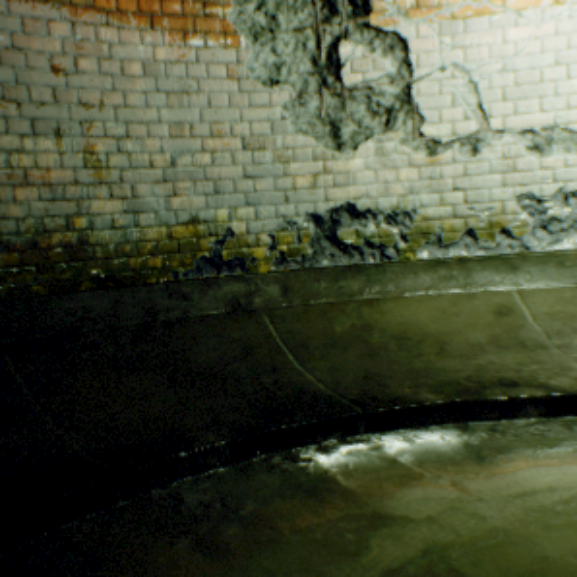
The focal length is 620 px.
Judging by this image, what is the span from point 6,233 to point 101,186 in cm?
67

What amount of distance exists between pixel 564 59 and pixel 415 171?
1128mm

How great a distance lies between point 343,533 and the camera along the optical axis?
6.51 feet

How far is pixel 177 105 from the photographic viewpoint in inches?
158

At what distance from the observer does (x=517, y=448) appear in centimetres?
273

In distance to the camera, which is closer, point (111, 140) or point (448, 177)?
point (111, 140)

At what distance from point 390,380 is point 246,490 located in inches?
51.5

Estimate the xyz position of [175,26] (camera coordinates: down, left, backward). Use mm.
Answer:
(-1642, 737, -3981)

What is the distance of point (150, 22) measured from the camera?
390 cm

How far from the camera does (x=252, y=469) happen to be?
8.40 ft

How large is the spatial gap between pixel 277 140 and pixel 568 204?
6.53 feet

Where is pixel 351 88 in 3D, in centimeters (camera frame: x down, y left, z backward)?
(-134, -40, -441)

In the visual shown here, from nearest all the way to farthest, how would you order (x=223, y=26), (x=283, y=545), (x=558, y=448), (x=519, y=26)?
1. (x=283, y=545)
2. (x=558, y=448)
3. (x=223, y=26)
4. (x=519, y=26)

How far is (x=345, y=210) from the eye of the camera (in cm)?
448

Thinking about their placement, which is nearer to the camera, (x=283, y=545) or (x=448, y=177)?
(x=283, y=545)

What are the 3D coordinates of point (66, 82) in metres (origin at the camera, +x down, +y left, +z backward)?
(-1.21, 1.32, -3.61)

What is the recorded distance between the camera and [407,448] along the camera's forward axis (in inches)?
109

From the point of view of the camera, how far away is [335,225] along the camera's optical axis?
176 inches

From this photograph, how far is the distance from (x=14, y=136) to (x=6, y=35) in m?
0.54

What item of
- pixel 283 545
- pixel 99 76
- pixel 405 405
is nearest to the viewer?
pixel 283 545

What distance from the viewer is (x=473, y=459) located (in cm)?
261

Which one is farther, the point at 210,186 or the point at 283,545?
the point at 210,186

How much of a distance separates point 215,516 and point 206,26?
3169 millimetres
